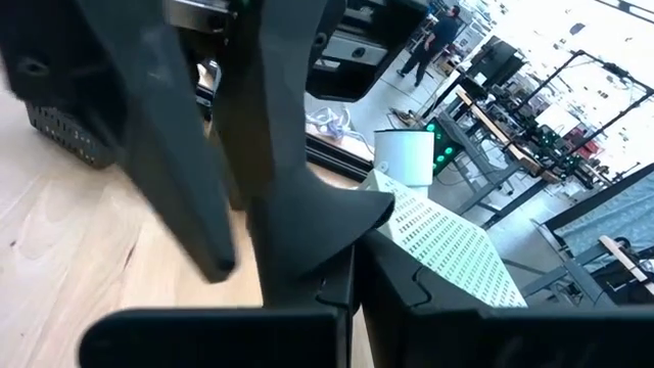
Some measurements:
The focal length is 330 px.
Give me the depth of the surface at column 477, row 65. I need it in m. 3.803 m
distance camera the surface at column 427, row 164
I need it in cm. 58.1 cm
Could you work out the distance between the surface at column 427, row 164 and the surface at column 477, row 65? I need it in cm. 381.7 cm
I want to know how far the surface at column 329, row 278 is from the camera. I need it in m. 0.068 m
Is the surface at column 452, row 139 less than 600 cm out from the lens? yes
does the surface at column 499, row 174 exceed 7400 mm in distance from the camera no
